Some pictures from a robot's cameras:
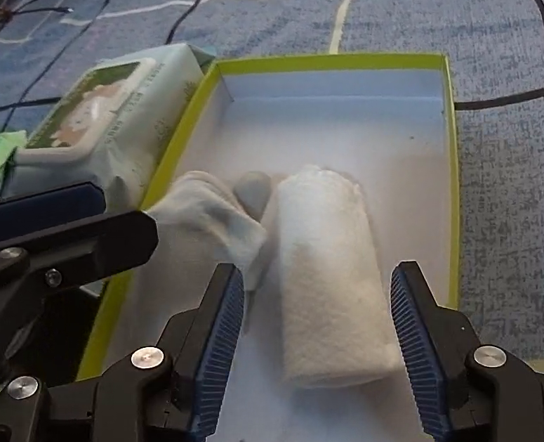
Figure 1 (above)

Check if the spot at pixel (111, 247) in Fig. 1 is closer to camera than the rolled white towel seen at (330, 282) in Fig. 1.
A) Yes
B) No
A
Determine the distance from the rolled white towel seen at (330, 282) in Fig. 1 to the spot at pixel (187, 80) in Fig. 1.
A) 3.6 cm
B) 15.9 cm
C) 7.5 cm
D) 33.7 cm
B
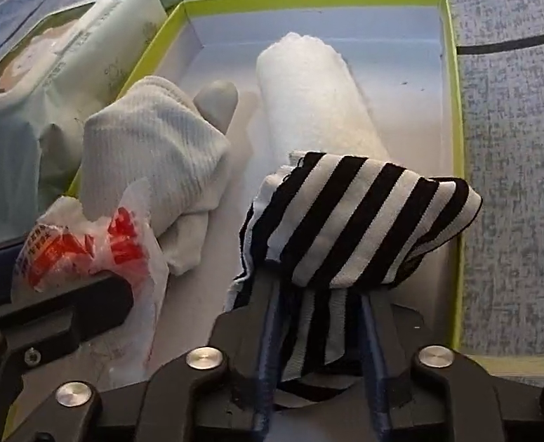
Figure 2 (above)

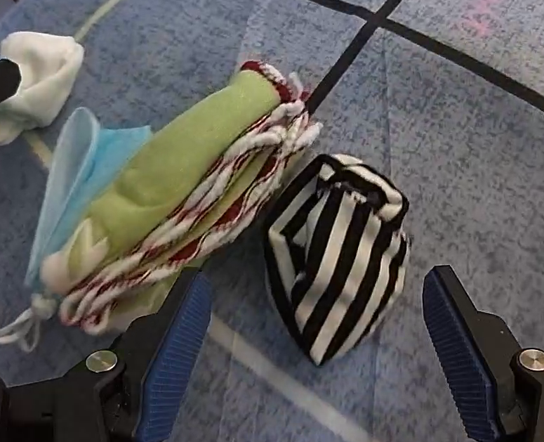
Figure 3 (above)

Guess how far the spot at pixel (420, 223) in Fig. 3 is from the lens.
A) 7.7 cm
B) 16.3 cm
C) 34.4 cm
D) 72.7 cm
B
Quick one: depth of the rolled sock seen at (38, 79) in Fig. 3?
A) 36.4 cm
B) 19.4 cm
B
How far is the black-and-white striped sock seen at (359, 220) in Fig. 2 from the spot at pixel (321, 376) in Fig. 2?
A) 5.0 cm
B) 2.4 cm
A
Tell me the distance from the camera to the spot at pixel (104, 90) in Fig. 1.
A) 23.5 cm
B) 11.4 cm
A
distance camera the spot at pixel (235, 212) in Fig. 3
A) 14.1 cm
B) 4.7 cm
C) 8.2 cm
A
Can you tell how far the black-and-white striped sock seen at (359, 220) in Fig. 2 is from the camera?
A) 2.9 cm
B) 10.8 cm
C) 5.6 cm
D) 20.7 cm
B
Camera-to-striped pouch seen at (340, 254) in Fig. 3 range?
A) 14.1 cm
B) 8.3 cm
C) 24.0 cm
A
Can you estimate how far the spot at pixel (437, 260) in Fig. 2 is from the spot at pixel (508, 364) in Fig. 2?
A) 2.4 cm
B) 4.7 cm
B
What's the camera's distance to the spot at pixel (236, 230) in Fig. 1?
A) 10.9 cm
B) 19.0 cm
B
